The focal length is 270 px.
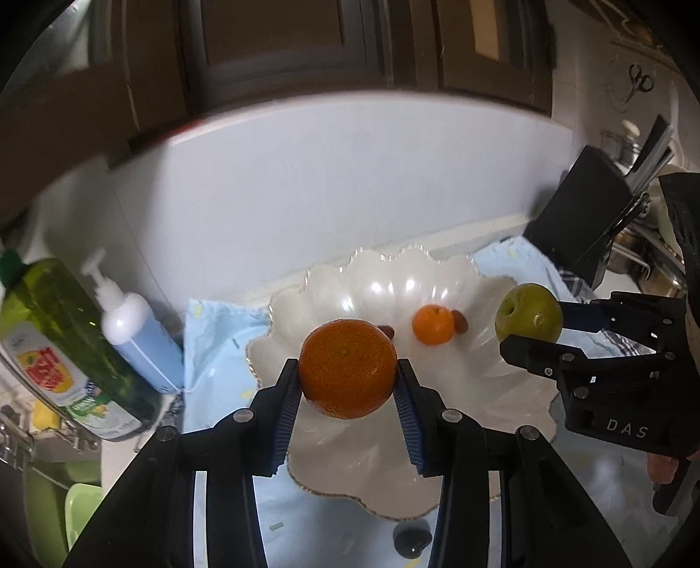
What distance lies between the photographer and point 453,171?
309 millimetres

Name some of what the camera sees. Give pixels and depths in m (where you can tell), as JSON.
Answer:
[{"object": "black knife block", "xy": [582, 219]}, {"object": "blue pump bottle", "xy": [136, 337], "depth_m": 0.193}, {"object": "pale blue cloth", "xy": [215, 323], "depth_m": 0.277}, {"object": "green dish soap bottle", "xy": [66, 350]}, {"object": "small brown fruit", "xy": [460, 322], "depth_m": 0.282}, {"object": "white scalloped bowl", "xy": [363, 280], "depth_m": 0.316}]

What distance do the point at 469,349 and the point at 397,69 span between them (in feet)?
1.312

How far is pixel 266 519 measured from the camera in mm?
160

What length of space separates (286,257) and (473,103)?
322mm

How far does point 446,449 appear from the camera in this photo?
0.220 ft

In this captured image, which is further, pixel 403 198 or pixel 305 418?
pixel 403 198

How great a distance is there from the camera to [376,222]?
1.040ft

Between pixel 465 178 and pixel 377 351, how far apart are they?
1.067 feet

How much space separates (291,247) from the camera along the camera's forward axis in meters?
0.293

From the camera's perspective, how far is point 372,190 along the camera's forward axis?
287 millimetres

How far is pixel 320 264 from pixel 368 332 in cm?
20.1

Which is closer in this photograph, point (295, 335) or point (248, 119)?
point (248, 119)

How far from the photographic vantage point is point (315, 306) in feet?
0.961

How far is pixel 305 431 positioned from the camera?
0.202 meters

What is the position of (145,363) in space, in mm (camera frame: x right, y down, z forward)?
(-203, 68, 210)

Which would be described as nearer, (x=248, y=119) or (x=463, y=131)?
(x=248, y=119)

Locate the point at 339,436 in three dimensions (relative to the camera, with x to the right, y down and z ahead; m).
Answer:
(-0.007, 0.122, 0.212)
